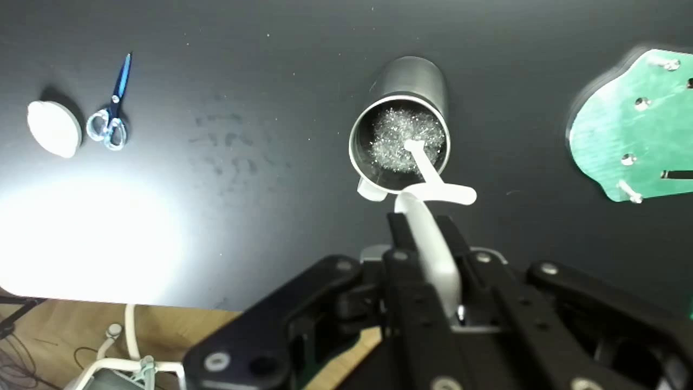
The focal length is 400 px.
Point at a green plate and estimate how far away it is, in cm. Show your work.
Location: (631, 126)
Endpoints: (630, 54), (630, 200)
Span in pixels = 200 − 54 = 146 px
True span ≈ 18.3 cm
Distance = focal length × true span / span in pixels = 400 × 18.3 / 146 = 50.1 cm
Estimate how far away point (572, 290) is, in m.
0.110
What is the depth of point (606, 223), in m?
0.568
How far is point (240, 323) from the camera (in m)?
0.094
